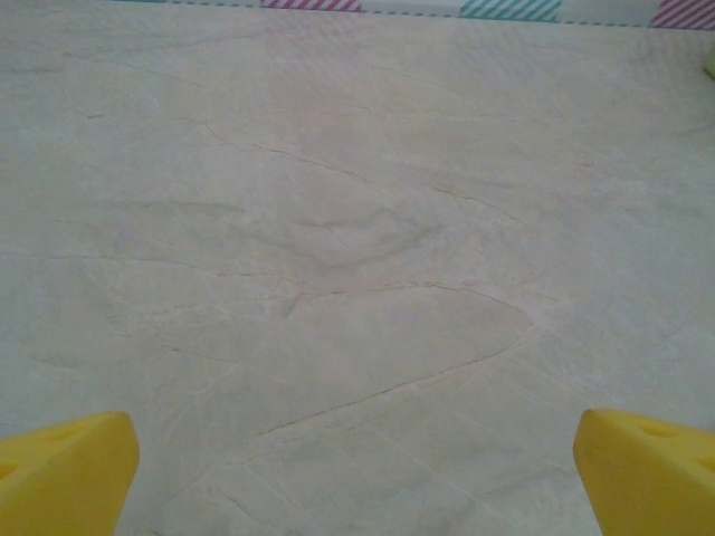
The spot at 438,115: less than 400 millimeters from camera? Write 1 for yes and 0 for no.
1
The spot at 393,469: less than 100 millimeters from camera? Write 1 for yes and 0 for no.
0
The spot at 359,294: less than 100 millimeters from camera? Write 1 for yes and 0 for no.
0
